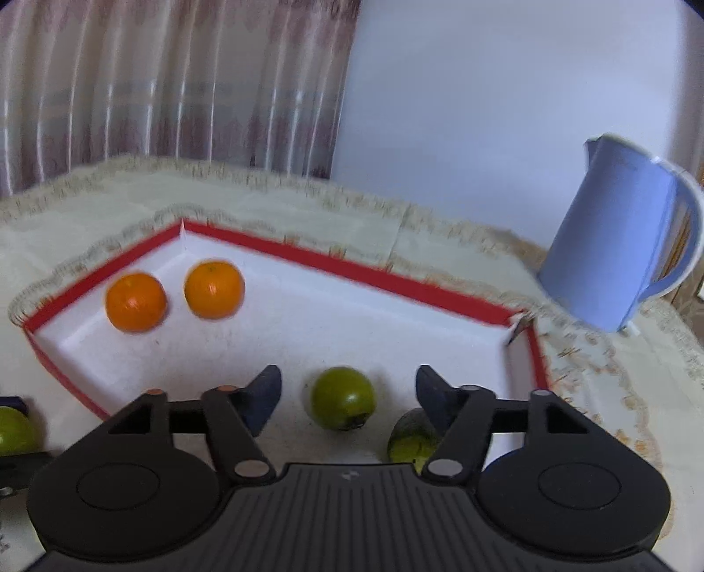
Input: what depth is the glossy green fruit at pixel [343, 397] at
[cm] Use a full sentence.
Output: From where the picture was taken, the glossy green fruit at pixel [343, 397] is about 15.7 cm away.
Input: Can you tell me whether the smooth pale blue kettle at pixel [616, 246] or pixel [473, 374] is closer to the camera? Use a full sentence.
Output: Looking at the smooth pale blue kettle at pixel [616, 246] and pixel [473, 374], what sits nearer the lens is pixel [473, 374].
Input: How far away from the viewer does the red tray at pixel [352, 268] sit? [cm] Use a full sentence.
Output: From where the picture was taken, the red tray at pixel [352, 268] is about 26.0 cm away.
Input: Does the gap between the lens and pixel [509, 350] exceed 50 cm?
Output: Nope
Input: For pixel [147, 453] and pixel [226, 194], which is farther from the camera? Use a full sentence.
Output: Seen from the camera, of pixel [147, 453] and pixel [226, 194] the further one is pixel [226, 194].
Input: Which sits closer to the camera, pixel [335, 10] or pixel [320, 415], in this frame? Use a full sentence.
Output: In the depth comparison of pixel [335, 10] and pixel [320, 415], the closer one is pixel [320, 415].
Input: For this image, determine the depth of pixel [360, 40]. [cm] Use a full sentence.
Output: The camera is separated from pixel [360, 40] by 97.4 cm.
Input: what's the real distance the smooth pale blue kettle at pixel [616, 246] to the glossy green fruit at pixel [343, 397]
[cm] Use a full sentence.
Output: The smooth pale blue kettle at pixel [616, 246] and the glossy green fruit at pixel [343, 397] sit about 35.8 cm from each other.
